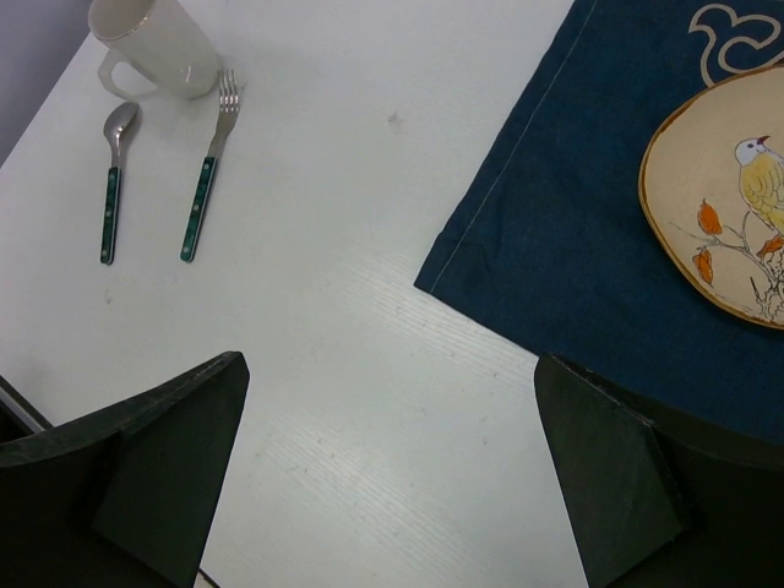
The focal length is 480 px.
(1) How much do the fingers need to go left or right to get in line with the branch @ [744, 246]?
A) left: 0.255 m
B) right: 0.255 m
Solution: B
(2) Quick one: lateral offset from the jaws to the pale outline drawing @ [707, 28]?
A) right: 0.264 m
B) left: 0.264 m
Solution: A
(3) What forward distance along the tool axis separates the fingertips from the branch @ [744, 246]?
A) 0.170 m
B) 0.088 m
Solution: A
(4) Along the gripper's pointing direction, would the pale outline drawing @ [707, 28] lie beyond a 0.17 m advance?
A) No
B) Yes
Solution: B
